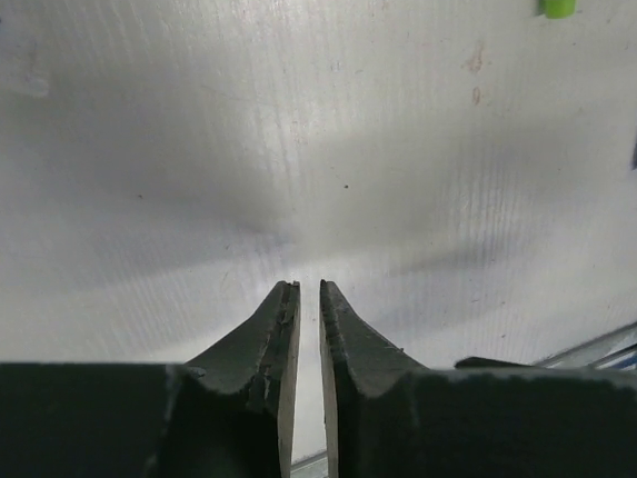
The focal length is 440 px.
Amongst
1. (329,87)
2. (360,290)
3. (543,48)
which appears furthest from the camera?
(360,290)

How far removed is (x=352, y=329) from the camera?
98mm

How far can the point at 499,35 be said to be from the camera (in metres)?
0.15

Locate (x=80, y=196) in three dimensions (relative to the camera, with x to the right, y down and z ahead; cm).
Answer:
(-7.2, -1.3, 12.9)

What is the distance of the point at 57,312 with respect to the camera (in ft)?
0.48

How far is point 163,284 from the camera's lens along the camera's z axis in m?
0.16

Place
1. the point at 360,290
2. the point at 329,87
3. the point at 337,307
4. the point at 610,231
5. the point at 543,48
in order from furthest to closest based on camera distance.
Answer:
the point at 610,231
the point at 360,290
the point at 543,48
the point at 329,87
the point at 337,307

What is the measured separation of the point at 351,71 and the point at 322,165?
0.03 meters

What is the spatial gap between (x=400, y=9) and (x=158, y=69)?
0.07 m

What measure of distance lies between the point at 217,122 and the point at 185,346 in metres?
0.09

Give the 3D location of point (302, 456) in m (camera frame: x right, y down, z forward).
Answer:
(-0.009, 0.125, 0.250)

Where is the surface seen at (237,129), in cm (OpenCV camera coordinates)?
(-2.5, -3.4, 13.5)

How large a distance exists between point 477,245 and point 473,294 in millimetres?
32

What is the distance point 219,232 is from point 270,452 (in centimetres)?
9.0

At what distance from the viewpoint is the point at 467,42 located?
14.7cm

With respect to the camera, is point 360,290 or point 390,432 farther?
point 360,290

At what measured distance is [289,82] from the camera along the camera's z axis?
5.26 inches

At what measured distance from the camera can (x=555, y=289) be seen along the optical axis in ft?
0.81

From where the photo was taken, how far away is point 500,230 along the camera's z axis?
0.20 m

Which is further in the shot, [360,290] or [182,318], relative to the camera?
[360,290]

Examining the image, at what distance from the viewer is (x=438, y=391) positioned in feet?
0.11

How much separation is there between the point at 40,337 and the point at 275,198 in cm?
9.6

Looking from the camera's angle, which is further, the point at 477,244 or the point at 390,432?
the point at 477,244
